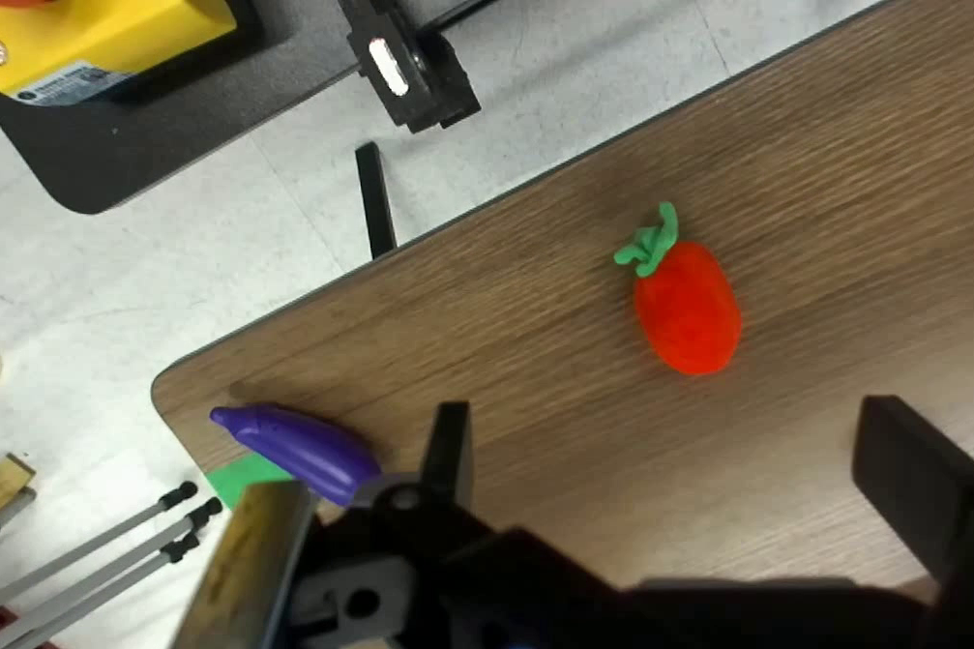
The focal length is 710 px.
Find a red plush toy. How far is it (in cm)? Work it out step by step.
Pixel: (691, 309)
Opposite edges: (652, 226), (712, 371)
Span in pixels = sqrt((712 - 652)^2 + (371 - 226)^2) = 157 px
Actual span: about 6.7 cm
Distance from the camera = focal length * actual span / span in pixels = 710 * 6.7 / 157 = 30.3 cm
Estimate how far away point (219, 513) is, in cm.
125.1
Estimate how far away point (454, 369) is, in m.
0.358
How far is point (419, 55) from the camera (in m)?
0.297
